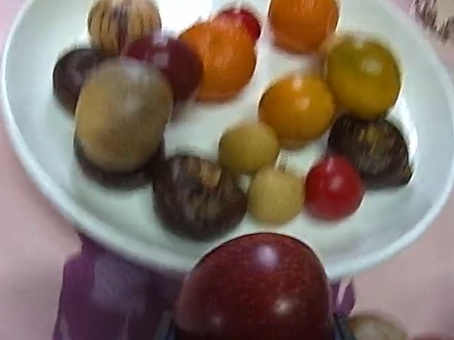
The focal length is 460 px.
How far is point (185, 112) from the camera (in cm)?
24.3
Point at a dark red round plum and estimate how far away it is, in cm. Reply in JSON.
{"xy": [253, 313], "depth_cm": 10.0}
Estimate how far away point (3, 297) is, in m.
0.177
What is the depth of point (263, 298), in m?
0.101
